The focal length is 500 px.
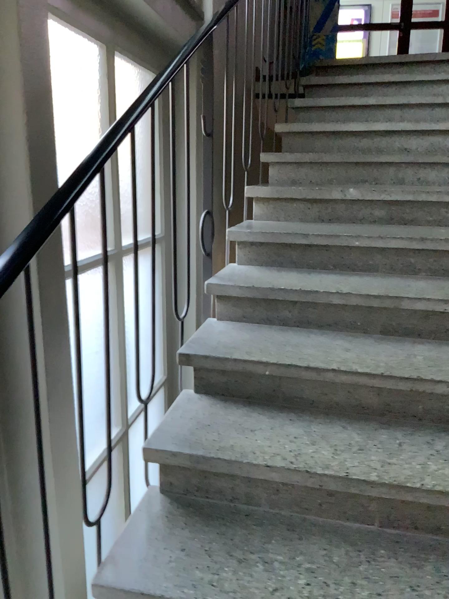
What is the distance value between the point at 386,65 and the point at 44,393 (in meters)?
3.17

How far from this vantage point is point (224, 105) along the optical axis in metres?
2.20

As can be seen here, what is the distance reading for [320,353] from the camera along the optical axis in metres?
1.66

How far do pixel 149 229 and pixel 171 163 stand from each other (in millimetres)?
462

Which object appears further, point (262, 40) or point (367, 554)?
point (262, 40)

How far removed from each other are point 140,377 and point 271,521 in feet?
4.23

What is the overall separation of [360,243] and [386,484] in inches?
42.7

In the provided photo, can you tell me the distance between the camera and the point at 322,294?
1824 mm

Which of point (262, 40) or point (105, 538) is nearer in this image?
point (105, 538)

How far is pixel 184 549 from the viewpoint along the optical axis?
1232mm

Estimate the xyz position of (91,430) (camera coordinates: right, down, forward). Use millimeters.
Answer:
(-413, 429, 1555)

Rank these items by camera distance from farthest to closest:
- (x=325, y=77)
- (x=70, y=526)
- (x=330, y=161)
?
(x=325, y=77), (x=330, y=161), (x=70, y=526)

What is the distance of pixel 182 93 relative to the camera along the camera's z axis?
8.88ft

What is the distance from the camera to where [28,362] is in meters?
1.34

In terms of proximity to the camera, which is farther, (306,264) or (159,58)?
(159,58)

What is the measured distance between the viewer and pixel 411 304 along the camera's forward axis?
176 centimetres

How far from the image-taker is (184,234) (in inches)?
114

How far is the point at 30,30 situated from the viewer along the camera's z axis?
3.86ft

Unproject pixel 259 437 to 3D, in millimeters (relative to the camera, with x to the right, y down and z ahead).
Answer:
(105, 421, 1450)

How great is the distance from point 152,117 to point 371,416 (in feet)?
6.04

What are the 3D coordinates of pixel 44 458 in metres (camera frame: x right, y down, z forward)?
(-0.45, 0.42, 1.26)

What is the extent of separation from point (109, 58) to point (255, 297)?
109 centimetres

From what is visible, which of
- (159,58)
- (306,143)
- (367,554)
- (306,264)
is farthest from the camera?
(306,143)
